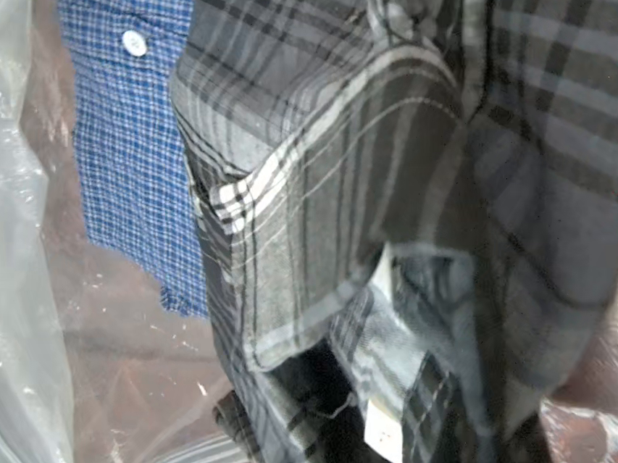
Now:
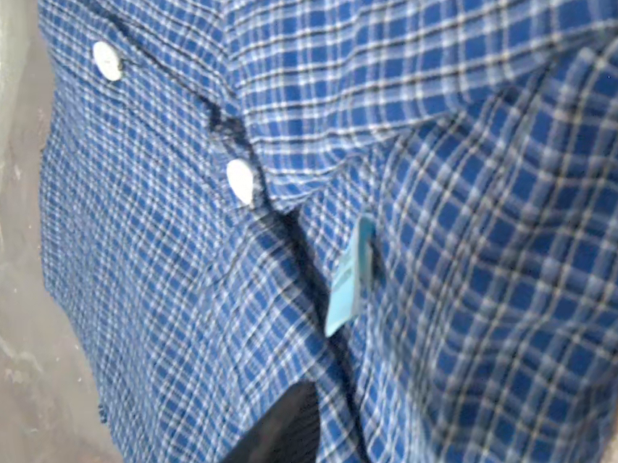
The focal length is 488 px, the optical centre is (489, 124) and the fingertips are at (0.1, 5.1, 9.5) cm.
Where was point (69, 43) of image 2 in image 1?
[98, 40]
